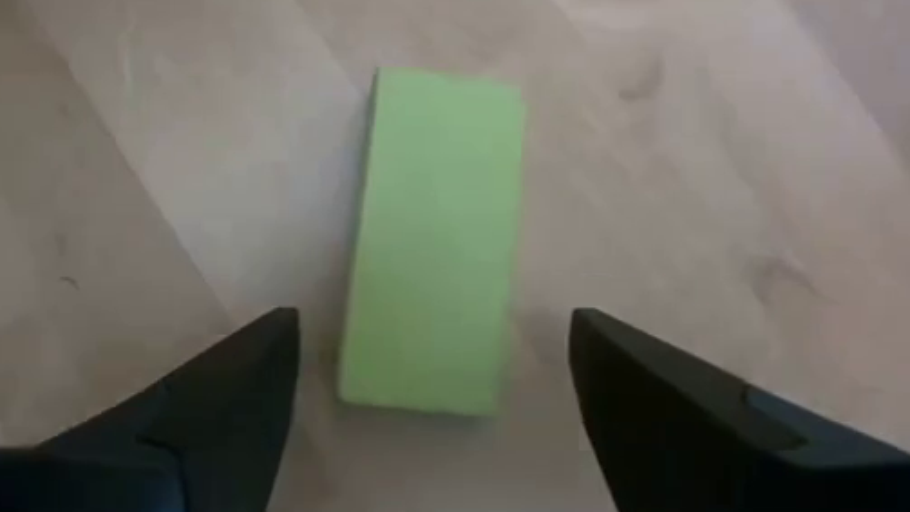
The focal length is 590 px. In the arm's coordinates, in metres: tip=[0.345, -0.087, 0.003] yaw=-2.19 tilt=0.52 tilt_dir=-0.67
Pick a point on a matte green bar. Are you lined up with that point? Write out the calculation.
Matte green bar: pixel (435, 362)
Spot straight below the gripper: (435, 327)
Error right in the picture: about -0.001 m
Error up in the picture: about -0.006 m
Picture right, in the arm's axes = (cos(yaw), sin(yaw)) = (cos(-2.19), sin(-2.19)) = (-0.580, -0.814)
Picture up, in the arm's axes = (-sin(yaw), cos(yaw)) = (0.814, -0.580)
Move = error right * picture right + error up * picture up = -0.001 * (-0.580, -0.814) + (-0.006) * (0.814, -0.580) = (-0.004, 0.004) m
Target = tip + move = (0.345, -0.087) + (-0.004, 0.004) = (0.341, -0.083) m
Length of the move = sqrt((-0.004)^2 + 0.004^2) = 0.006 m
Lined up (within 0.02 m)? 0.006 < 0.02, so yes
